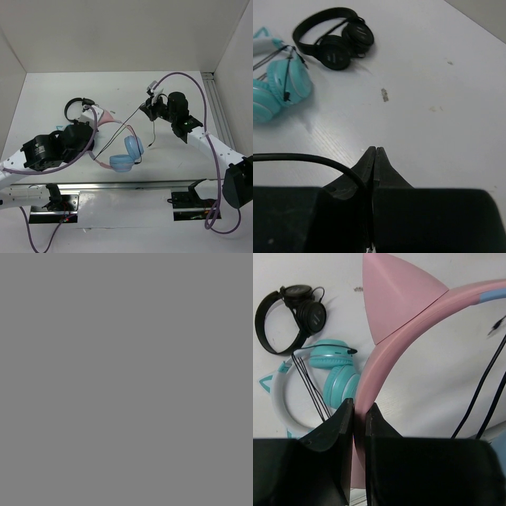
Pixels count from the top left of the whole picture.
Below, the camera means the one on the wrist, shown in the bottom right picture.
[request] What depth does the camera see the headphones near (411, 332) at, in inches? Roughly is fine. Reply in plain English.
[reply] The headphones near (411, 332) lies at roughly 4 in from the camera.
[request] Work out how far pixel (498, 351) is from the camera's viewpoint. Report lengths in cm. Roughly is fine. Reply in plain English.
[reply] Relative to the camera, pixel (498, 351) sits at a depth of 41 cm.
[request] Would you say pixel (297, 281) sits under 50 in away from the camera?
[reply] Yes
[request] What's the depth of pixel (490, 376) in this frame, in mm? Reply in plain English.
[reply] Pixel (490, 376) appears at a camera distance of 406 mm.
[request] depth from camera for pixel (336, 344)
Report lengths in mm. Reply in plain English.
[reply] The distance from the camera to pixel (336, 344) is 373 mm.
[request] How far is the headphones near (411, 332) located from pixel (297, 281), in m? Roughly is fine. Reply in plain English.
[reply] In the real scene, the headphones near (411, 332) and pixel (297, 281) are separated by 0.50 m, point to point.
